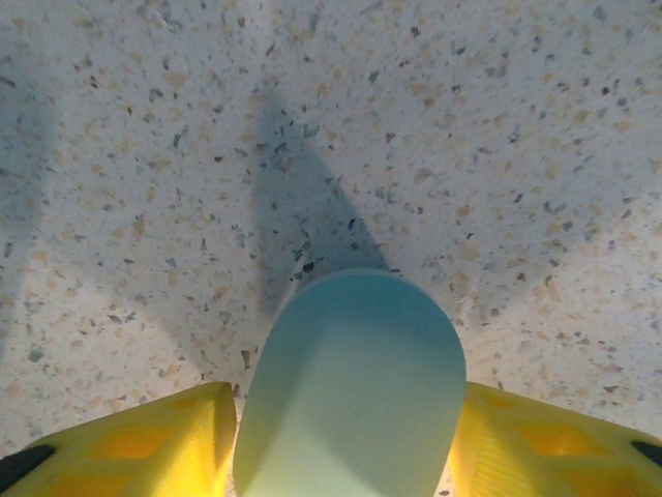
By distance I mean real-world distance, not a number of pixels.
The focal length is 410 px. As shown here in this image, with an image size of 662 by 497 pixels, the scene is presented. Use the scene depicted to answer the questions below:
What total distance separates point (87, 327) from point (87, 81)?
0.063 m

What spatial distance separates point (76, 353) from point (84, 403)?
0.013 meters

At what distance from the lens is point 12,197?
4.06 inches

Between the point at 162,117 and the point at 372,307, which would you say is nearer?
the point at 372,307

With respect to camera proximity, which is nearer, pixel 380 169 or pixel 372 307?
pixel 372 307

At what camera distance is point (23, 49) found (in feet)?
0.335

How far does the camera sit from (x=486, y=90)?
0.098m

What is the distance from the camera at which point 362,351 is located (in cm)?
6.8

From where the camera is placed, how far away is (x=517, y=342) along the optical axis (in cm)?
9.9

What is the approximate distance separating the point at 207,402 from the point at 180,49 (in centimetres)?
8.4

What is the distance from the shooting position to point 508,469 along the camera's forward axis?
0.060 meters

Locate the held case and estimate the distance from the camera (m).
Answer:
(352, 384), 0.068 m

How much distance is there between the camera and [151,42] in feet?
0.331

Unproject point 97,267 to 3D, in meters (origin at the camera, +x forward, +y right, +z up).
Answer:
(0.103, -0.060, -0.004)

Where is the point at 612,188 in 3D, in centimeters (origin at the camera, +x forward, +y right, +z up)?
(9.8, 6.8, 1.6)

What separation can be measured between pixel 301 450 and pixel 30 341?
3.23 inches

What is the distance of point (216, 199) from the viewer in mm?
101

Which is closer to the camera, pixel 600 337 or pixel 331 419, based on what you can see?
pixel 331 419
